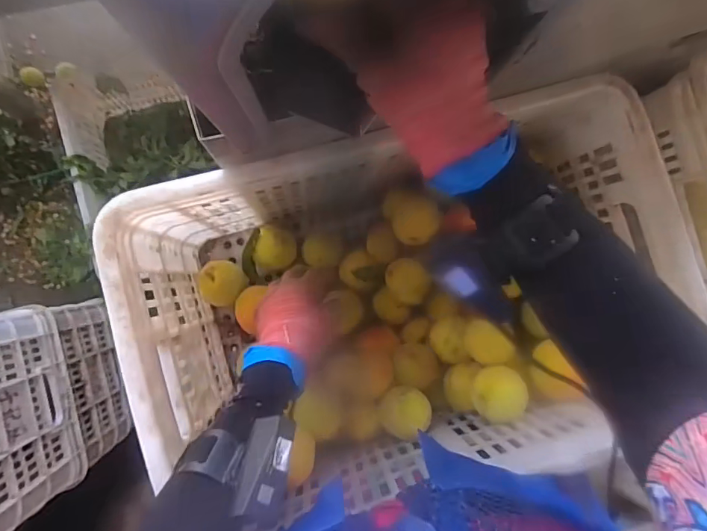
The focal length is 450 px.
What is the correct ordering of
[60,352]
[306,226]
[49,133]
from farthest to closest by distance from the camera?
[49,133] > [60,352] > [306,226]

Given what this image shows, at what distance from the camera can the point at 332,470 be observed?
1.726ft

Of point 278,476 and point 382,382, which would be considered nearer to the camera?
point 278,476

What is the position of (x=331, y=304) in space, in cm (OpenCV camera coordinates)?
(-2.8, 5.0, 58.5)

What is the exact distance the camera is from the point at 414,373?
0.566m

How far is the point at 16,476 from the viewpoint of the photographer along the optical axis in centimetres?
70.5

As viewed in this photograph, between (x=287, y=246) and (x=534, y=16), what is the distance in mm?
443

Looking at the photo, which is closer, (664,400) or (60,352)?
(664,400)

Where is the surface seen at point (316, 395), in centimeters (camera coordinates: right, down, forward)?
(-4.5, 15.5, 54.8)

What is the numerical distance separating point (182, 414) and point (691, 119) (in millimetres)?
602

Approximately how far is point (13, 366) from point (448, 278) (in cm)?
78.6

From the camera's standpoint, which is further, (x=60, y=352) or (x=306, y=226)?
(x=60, y=352)

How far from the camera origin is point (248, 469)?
0.330 m

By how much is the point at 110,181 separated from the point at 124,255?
887mm

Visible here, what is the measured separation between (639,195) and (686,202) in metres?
0.103

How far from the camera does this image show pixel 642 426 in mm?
290

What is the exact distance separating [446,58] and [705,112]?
367 mm

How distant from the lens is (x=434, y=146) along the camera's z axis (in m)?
0.263

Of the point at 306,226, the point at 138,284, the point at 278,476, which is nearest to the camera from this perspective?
the point at 278,476

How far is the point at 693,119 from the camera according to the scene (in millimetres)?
455

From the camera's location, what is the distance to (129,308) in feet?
1.248

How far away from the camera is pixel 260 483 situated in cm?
31.9

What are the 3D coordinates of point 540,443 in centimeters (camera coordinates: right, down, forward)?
(18.5, 17.6, 44.9)
